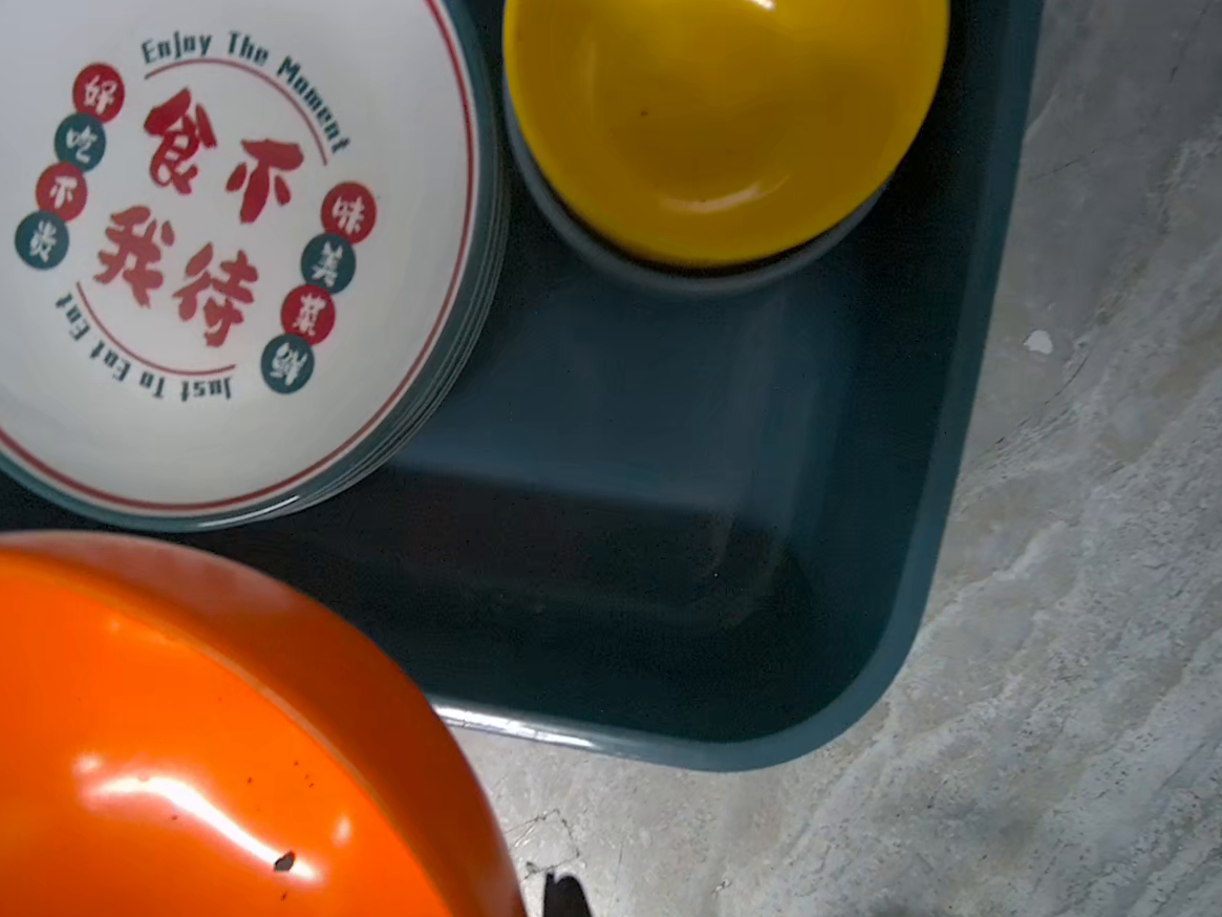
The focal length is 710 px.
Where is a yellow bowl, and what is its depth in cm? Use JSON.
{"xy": [725, 75], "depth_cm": 20.2}
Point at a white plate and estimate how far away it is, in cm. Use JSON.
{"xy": [183, 206], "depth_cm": 23.3}
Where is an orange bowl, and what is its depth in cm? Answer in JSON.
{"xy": [51, 848], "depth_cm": 11.4}
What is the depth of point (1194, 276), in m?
0.233
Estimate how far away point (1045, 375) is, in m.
0.238
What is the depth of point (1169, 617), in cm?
23.8
